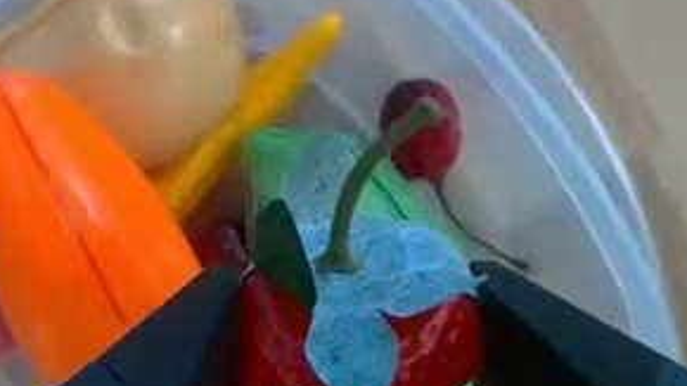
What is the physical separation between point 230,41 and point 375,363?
8.6 cm

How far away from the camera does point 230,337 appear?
8.9 cm

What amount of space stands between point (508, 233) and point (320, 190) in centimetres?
10.8

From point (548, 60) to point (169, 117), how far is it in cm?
10.3

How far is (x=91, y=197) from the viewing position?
0.422 ft

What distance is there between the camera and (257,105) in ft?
0.529

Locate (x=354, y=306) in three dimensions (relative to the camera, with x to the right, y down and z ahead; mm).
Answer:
(1, 13, 90)

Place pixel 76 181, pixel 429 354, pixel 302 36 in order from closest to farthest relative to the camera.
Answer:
pixel 429 354 < pixel 76 181 < pixel 302 36

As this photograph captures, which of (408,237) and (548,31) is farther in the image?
(548,31)

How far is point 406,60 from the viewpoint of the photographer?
0.654 ft

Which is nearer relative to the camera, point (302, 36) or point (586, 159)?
point (302, 36)

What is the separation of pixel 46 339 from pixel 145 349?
0.214 ft

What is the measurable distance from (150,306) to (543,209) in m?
0.116

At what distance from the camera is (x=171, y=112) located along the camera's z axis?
14.8cm

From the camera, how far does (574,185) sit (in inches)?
7.89

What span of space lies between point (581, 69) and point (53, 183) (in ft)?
0.447

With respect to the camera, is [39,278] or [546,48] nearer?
[39,278]

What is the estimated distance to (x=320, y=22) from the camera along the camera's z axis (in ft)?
0.565

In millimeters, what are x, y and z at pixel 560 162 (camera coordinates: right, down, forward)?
(56, -8, 202)

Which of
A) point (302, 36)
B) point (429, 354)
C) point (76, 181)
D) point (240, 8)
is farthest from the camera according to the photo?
point (240, 8)

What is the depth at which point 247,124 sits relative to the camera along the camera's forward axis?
161mm

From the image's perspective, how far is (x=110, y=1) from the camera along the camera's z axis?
0.145 m

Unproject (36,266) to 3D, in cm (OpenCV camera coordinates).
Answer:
(-5.3, 1.3, 12.9)
